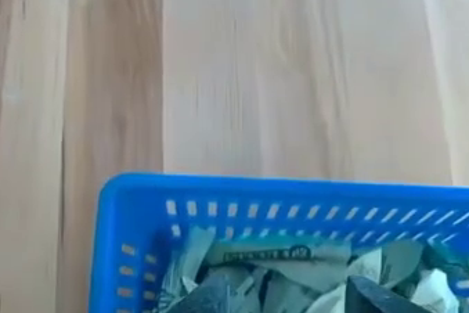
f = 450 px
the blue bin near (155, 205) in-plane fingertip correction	4cm to the left, 0cm up
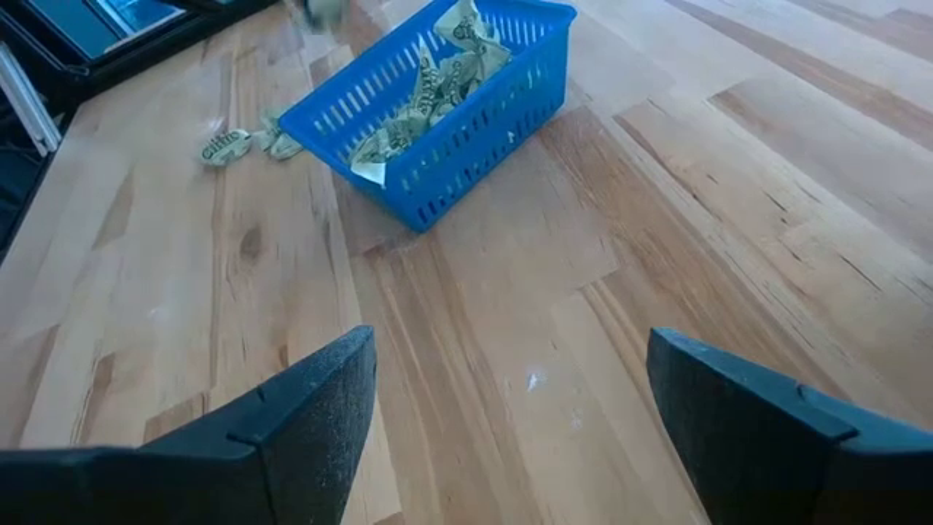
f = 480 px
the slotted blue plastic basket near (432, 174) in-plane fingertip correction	3cm to the left, 1cm up
